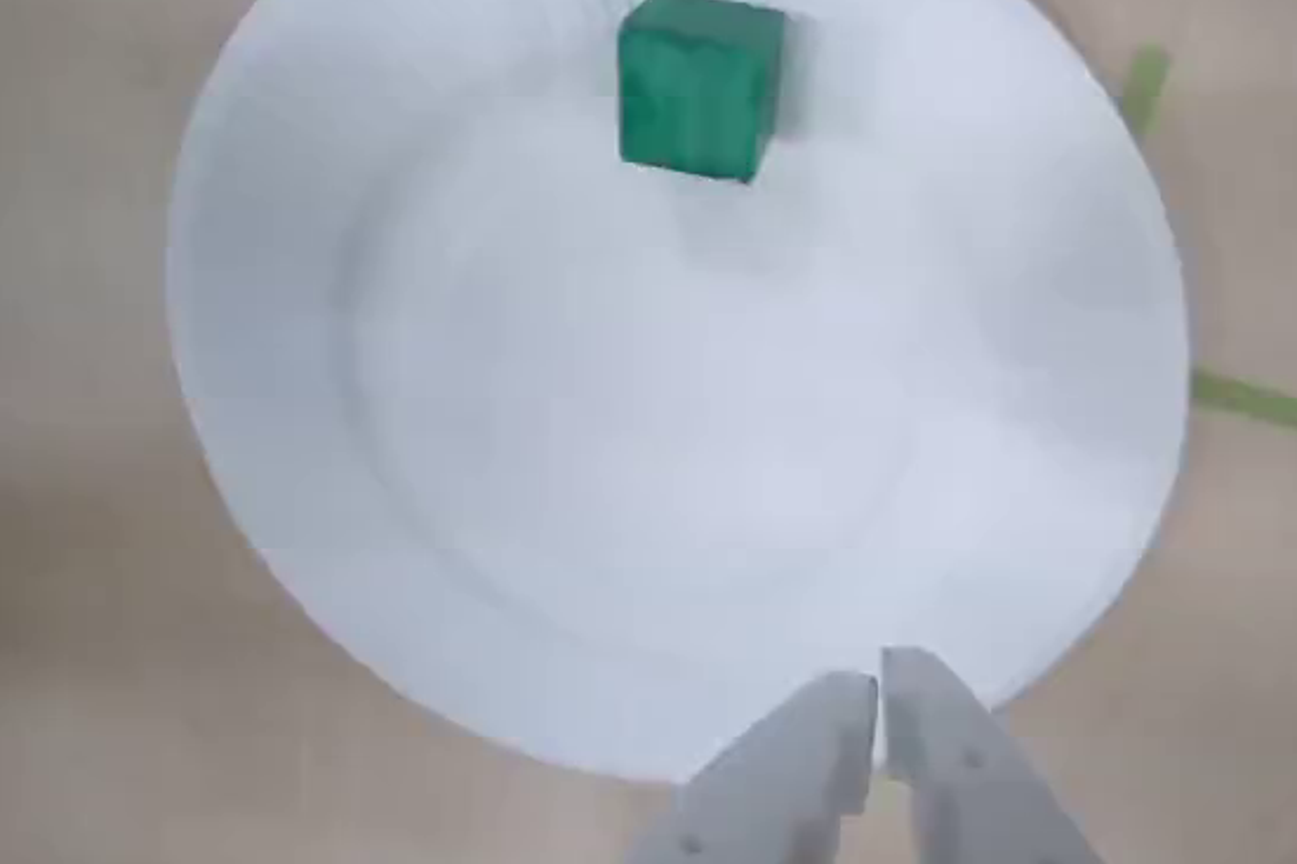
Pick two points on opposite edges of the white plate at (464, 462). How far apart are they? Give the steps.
True size ≈ 18.3 cm
Edge pixels: (175, 361), (1187, 361)
Apparent size = 1187 - 175 = 1012 px
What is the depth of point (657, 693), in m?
0.183
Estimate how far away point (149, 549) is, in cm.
20.2
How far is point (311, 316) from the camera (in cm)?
16.0
